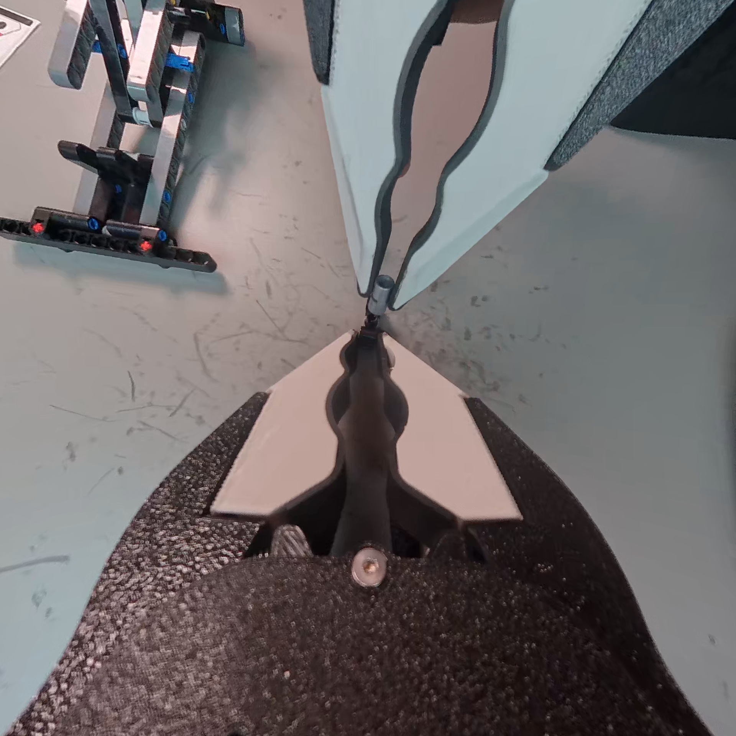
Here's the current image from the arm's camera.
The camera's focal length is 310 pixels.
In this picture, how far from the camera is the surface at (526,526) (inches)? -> 2.4 inches
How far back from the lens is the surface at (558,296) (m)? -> 0.167 metres
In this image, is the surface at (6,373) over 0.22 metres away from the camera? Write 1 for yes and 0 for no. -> 0
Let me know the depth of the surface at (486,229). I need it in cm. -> 9.5 centimetres
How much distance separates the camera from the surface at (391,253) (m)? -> 0.167 metres
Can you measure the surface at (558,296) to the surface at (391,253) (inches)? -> 3.7 inches
